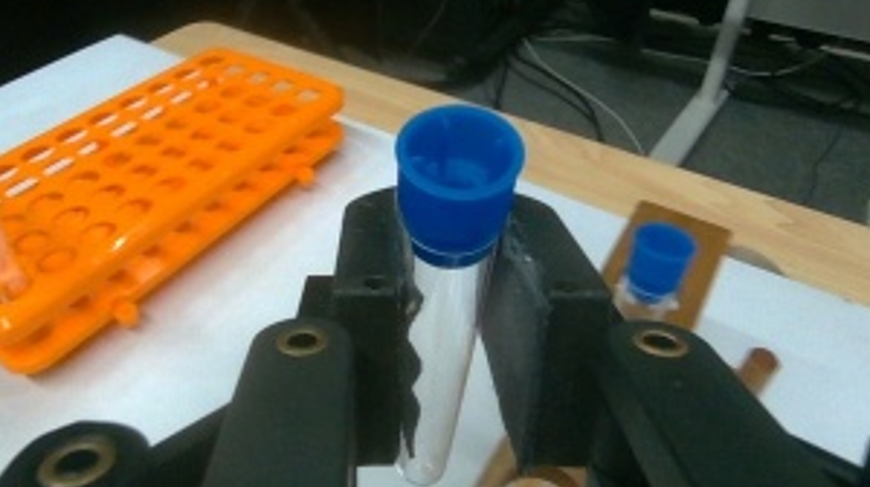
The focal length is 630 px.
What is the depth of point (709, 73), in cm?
154.6
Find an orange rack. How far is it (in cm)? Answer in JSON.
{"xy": [123, 189], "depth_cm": 33.1}
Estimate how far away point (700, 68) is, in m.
1.798
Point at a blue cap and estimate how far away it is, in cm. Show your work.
Pixel: (456, 143)
Edges: (459, 105), (459, 265)
Size in the image = 265 - 105 = 160 px
Real size ≈ 1.8 cm
Depth = focal length * real size / size in the image = 630 * 1.8 / 160 = 7.1 cm
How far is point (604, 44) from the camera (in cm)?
193.4
